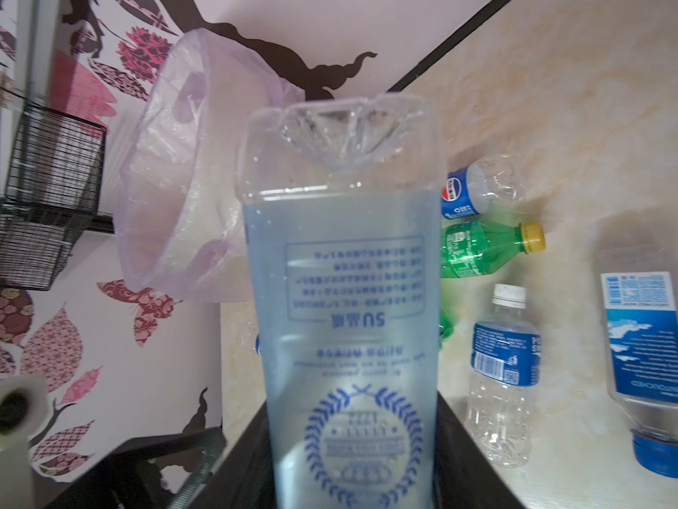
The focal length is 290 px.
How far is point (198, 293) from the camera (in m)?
0.32
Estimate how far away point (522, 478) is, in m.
0.30
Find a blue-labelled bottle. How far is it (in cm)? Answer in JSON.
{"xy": [344, 262], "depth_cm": 6.2}
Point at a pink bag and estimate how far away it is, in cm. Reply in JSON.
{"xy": [166, 193], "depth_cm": 43.2}
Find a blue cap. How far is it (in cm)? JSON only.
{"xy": [660, 454], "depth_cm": 21.9}
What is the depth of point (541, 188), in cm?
32.9
